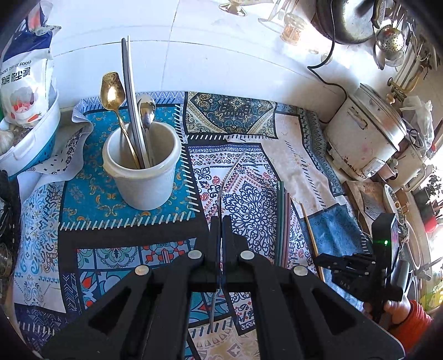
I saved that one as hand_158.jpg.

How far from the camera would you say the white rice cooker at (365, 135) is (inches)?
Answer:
13.5
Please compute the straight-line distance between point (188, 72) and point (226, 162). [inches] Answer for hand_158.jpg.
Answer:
7.9
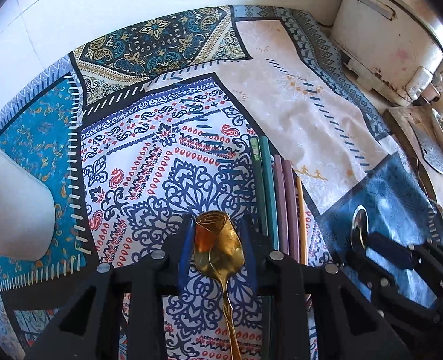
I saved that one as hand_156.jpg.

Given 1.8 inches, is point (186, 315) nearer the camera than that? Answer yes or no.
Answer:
no
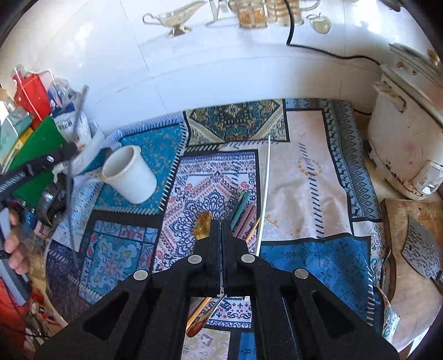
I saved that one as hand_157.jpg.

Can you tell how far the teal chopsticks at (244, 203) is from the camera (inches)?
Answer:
10.8
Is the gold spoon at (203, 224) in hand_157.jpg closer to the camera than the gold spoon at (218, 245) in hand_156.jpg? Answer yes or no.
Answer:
no
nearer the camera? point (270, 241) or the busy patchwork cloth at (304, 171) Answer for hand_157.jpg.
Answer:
point (270, 241)
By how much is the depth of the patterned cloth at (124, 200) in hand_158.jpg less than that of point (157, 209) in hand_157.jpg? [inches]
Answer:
4.2
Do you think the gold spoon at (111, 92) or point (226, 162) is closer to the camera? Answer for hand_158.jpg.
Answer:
gold spoon at (111, 92)
